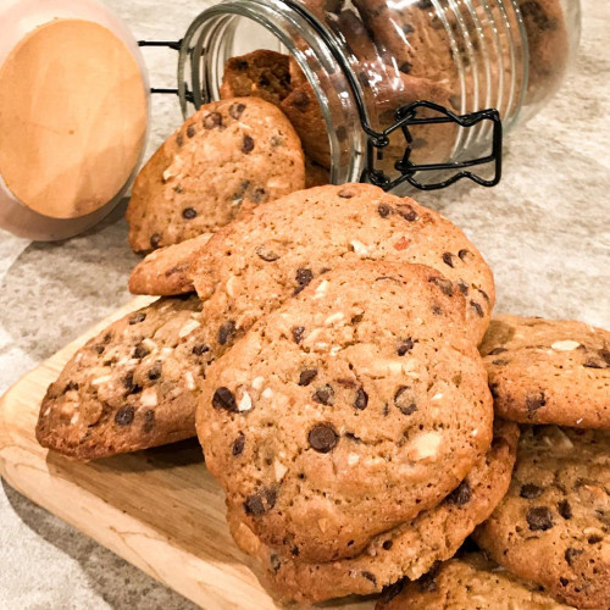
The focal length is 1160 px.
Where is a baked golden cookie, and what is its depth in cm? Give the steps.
Location: (347, 410)
Edge pixels: (242, 517), (459, 293)
Size in the image = √((459 − 242)² + (517 − 293)²) = 312 px
Real size ≈ 7.8 cm
Depth = focal length × real size / size in the image = 1160 × 7.8 / 312 = 29.0 cm
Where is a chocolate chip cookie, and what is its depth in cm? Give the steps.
Location: (328, 243)
Edge pixels: (192, 265), (472, 245)
Size in the image = √((472 − 192)² + (265 − 245)²) = 281 px
Real size ≈ 7.9 cm
Depth = focal length × real size / size in the image = 1160 × 7.9 / 281 = 32.6 cm
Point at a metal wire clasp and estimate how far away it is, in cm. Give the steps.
Location: (411, 167)
Edge pixels: (366, 155), (500, 142)
Size in the image = √((500 − 366)² + (155 − 142)²) = 135 px
Real size ≈ 4.4 cm
Depth = focal length × real size / size in the image = 1160 × 4.4 / 135 = 37.8 cm
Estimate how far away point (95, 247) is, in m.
0.46
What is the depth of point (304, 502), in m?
0.28
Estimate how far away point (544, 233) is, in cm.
46.0
